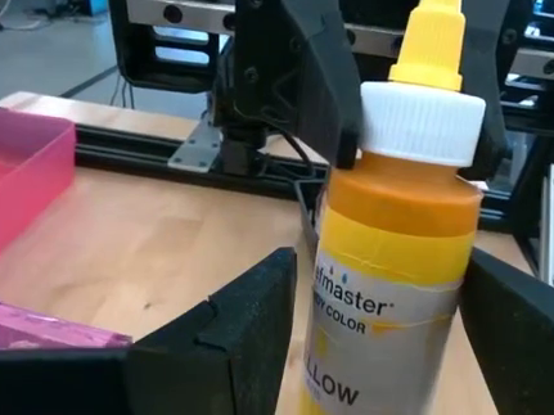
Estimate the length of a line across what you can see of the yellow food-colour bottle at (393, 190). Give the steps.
Actual size ≈ 3.2 cm
Edge pixels: (330, 180), (479, 205)
Apparent size = √((479 - 330)² + (205 - 180)²) = 151 px
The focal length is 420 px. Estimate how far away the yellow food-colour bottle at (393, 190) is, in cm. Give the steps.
Distance = focal length × actual size / apparent size = 420 × 3.2 / 151 = 8.9 cm
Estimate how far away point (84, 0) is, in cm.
411.9
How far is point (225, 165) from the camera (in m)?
0.509
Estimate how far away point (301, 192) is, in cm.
45.3
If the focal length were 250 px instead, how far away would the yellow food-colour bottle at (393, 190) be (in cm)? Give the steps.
Distance = focal length × actual size / apparent size = 250 × 3.2 / 151 = 5.3 cm
